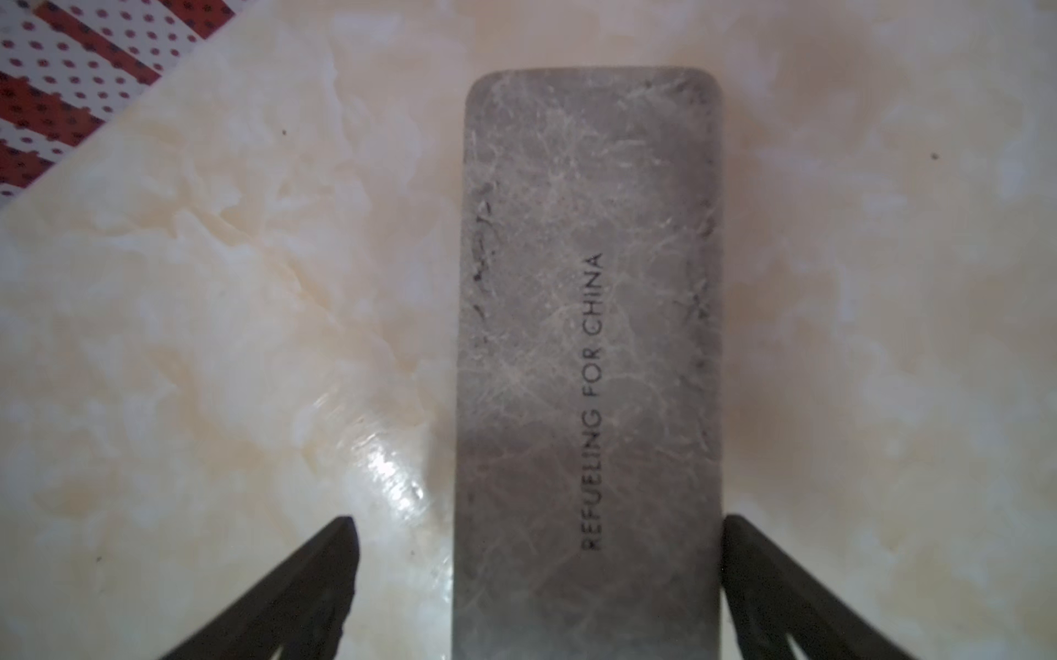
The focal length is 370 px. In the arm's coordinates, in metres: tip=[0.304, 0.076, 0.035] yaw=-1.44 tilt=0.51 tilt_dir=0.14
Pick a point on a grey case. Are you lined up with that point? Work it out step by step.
Grey case: pixel (589, 516)
Going straight down, the gripper lands at: (534, 536)
Error right in the image ≈ 0.013 m
Error up in the image ≈ 0.008 m
Image right, in the arm's axes = (cos(yaw), sin(yaw)) = (cos(-1.44), sin(-1.44)) = (0.130, -0.991)
Image up, in the arm's axes = (-sin(yaw), cos(yaw)) = (0.991, 0.130)
Move = error right · image right + error up · image up = 0.013 · (0.130, -0.991) + 0.008 · (0.991, 0.130) = (0.010, -0.012) m
Target = tip + move = (0.304, 0.076) + (0.010, -0.012) = (0.314, 0.064) m
Distance to move = √(0.010² + (-0.012)²) = 0.016 m
Lined up (within 0.02 m)? 0.016 < 0.02, so yes
